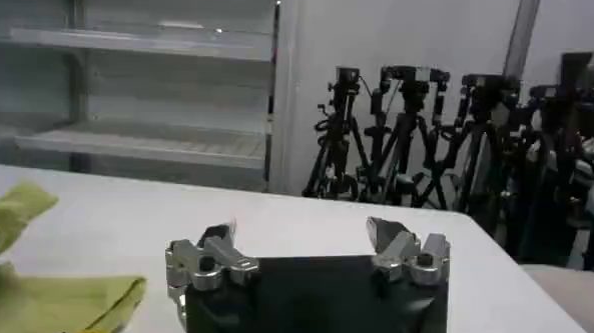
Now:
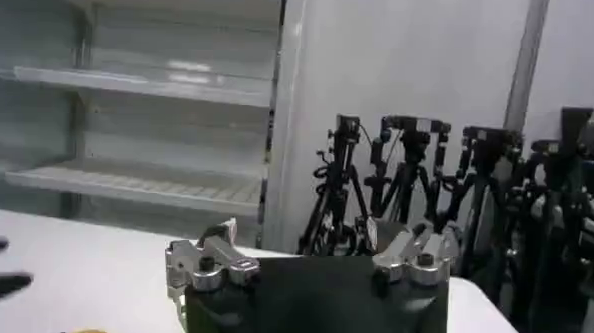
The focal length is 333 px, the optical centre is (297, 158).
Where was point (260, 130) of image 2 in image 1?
[261, 85]
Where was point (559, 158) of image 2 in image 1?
[556, 101]
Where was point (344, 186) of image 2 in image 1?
[345, 137]
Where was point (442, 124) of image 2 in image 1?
[441, 73]
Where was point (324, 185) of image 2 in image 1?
[325, 137]
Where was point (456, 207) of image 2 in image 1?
[454, 154]
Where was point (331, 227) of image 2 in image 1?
[333, 177]
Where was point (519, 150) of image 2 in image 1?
[517, 95]
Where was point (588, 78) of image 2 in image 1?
[592, 20]
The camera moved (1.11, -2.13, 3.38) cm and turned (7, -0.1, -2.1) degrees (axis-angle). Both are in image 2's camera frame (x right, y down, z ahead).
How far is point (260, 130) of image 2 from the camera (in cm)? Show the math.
In image 1: (261, 85)
Lens distortion: small
Corrected for the turn = (261, 85) rotated by (-7, 0.1, 2.1) degrees = (264, 126)
Shift in x = 264 - 260 = 4 px, too small to triangulate
Depth ≈ 144.2 cm
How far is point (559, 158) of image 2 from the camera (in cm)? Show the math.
In image 1: (556, 101)
Lens distortion: small
Corrected for the turn = (556, 101) rotated by (-7, 0.1, 2.1) degrees = (555, 152)
Shift in y = 152 - 158 = -6 px, too small to triangulate
Depth ≈ 116.9 cm
